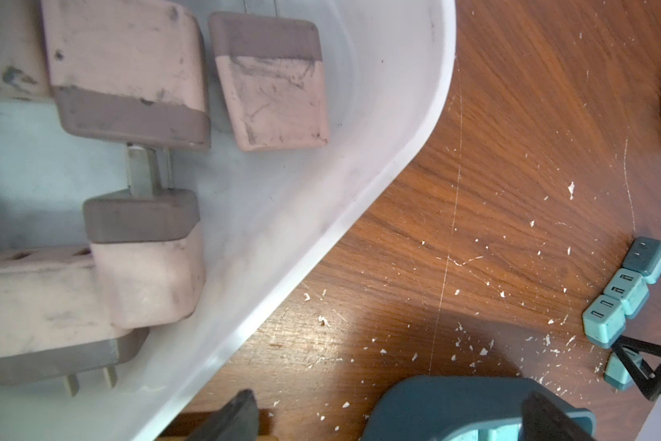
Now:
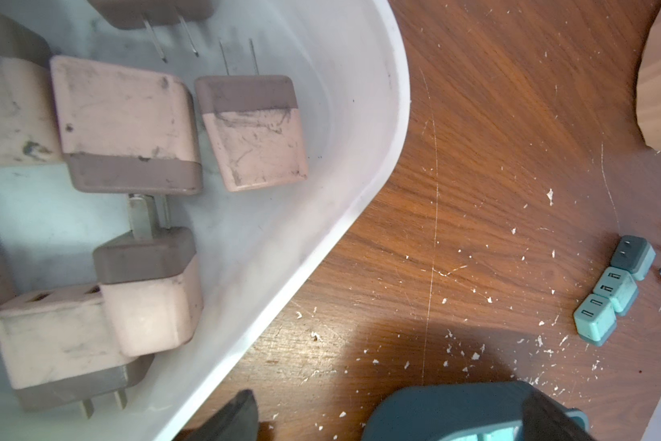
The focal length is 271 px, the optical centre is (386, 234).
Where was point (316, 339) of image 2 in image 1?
[324, 324]
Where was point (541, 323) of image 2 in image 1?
[550, 321]
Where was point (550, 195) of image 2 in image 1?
[571, 188]
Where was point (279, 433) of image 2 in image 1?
[279, 422]
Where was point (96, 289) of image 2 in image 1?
[86, 251]
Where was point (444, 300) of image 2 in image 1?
[457, 291]
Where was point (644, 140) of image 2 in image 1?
out of view
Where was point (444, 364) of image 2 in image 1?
[452, 358]
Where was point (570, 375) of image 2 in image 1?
[573, 376]
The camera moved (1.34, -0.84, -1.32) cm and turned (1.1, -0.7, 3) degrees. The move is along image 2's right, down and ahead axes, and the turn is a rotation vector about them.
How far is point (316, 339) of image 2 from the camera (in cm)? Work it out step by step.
Same point in image 1: (324, 324)
Lens distortion: small, but non-square pixels can throw off triangulation
Estimated depth ≈ 19.3 cm
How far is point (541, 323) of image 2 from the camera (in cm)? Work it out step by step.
Same point in image 1: (550, 321)
Lens distortion: small
Corrected for the turn = (550, 321) rotated by (-1.1, 0.7, -3) degrees = (560, 319)
Parallax in x = 560 - 541 = 19 px
Pixels from centre = 560 - 386 = 174 px
Depth = (focal length · move right - pixels from centre · move ahead) / parallax = (271 · 1.34 - 174 · (-1.32)) / 19 = (363.14 - (-229.68)) / 19 = 592.82 / 19 = 31.2 cm
